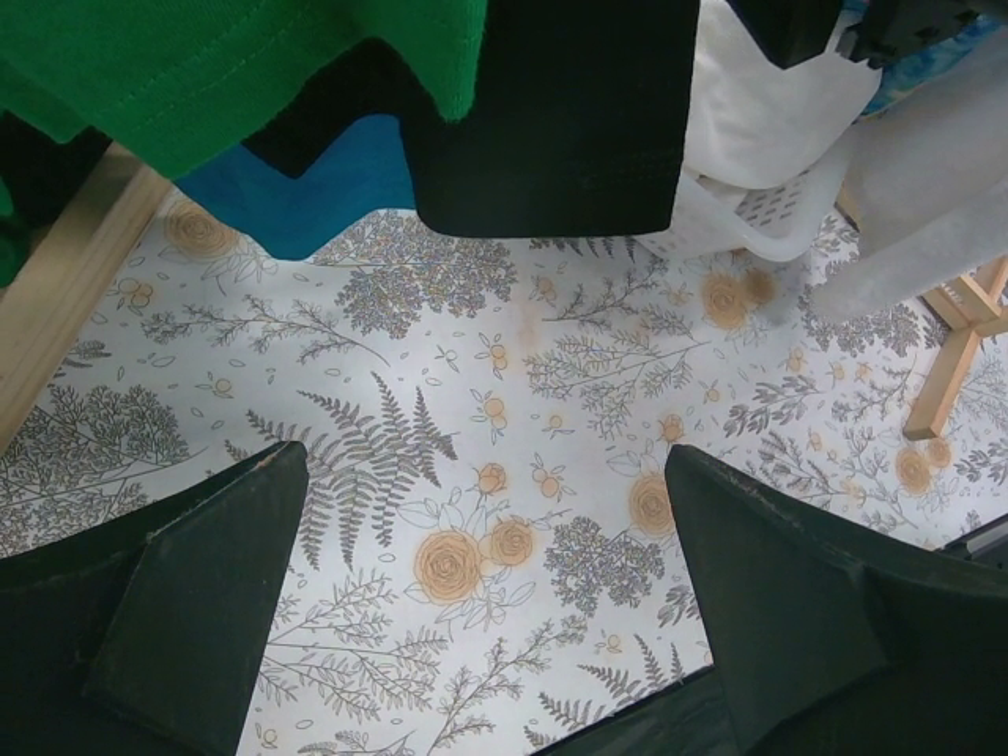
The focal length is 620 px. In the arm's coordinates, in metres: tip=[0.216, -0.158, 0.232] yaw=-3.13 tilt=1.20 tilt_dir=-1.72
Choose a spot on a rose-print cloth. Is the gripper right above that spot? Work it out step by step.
Rose-print cloth: pixel (489, 397)
Spot straight below the gripper: (339, 519)
Offset right in the image ≈ 0.086 m
Offset up in the image ≈ 0.078 m
Image right, in the arm's axes = (cos(yaw), sin(yaw)) = (cos(-3.13), sin(-3.13)) = (-1.000, -0.012)
Image up, in the arm's axes = (-sin(yaw), cos(yaw)) = (0.012, -1.000)
Move = offset right × image right + offset up × image up = 0.086 × (-1.000, -0.012) + 0.078 × (0.012, -1.000) = (-0.085, -0.079) m
Goal = tip + move = (0.216, -0.158) + (-0.085, -0.079) = (0.131, -0.237) m
Length of the move = √((-0.085)² + (-0.079)²) = 0.116 m
Lined up (within 0.02 m)? 0.116 ≥ 0.02, so no
